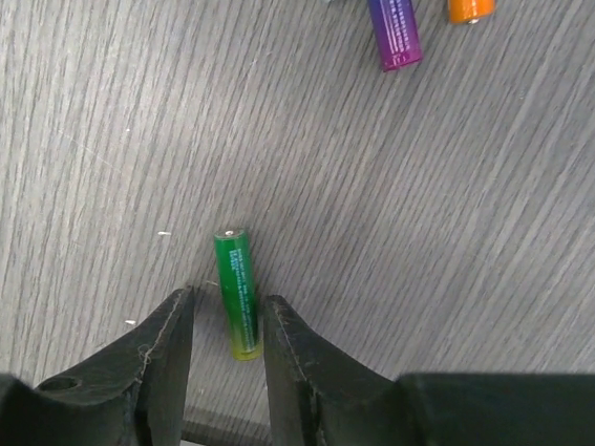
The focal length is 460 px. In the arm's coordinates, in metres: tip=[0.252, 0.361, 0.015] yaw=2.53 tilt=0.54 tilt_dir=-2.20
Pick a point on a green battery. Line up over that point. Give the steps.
Green battery: at (231, 239)
Going straight down, the gripper lands at: (226, 300)
Offset right in the image ≈ 0.003 m
Offset up in the image ≈ 0.023 m
Image right, in the arm's axes = (cos(yaw), sin(yaw)) = (cos(2.53), sin(2.53)) = (-0.819, 0.574)
Image up, in the arm's axes = (-sin(yaw), cos(yaw)) = (-0.574, -0.819)
Move = offset right · image right + offset up · image up = 0.003 · (-0.819, 0.574) + 0.023 · (-0.574, -0.819) = (-0.016, -0.017) m
New position = tip + move = (0.252, 0.361) + (-0.016, -0.017) = (0.236, 0.344) m
Distance to move = √((-0.016)² + (-0.017)²) = 0.023 m
Lined up before the move (within 0.02 m)? 0.023 ≥ 0.02, so no
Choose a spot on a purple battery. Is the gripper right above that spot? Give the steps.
Purple battery: at (401, 33)
Going straight down, the gripper lands at: (226, 300)
Offset right in the image ≈ 0.046 m
Offset up in the image ≈ 0.080 m
Image right, in the arm's axes = (cos(yaw), sin(yaw)) = (cos(2.53), sin(2.53)) = (-0.819, 0.574)
Image up, in the arm's axes = (-sin(yaw), cos(yaw)) = (-0.574, -0.819)
Move = offset right · image right + offset up · image up = 0.046 · (-0.819, 0.574) + 0.080 · (-0.574, -0.819) = (-0.084, -0.039) m
New position = tip + move = (0.252, 0.361) + (-0.084, -0.039) = (0.168, 0.322) m
Distance to move = √((-0.084)² + (-0.039)²) = 0.093 m
Lined up (within 0.02 m)? 0.093 ≥ 0.02, so no
